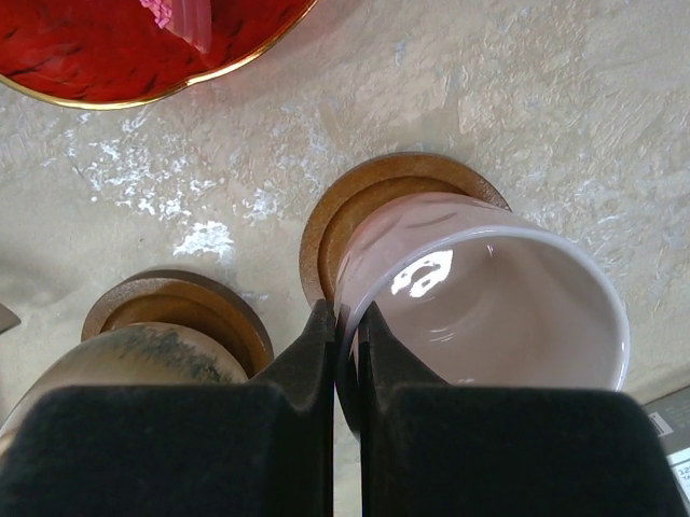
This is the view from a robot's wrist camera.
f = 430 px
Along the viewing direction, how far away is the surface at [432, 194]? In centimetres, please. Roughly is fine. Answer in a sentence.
The z-distance from the camera to the surface at [432, 194] is 19 centimetres.
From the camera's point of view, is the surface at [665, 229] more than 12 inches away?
no
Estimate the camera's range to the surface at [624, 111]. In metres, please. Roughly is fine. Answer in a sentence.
From where the picture was taken, the surface at [624, 111] is about 0.19 metres away.
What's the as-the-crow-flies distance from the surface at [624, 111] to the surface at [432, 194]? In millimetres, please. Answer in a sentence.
The Euclidean distance from the surface at [624, 111] to the surface at [432, 194] measures 96 millimetres.
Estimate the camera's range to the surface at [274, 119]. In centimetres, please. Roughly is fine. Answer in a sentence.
The surface at [274, 119] sits 20 centimetres from the camera.
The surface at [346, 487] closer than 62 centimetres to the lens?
yes
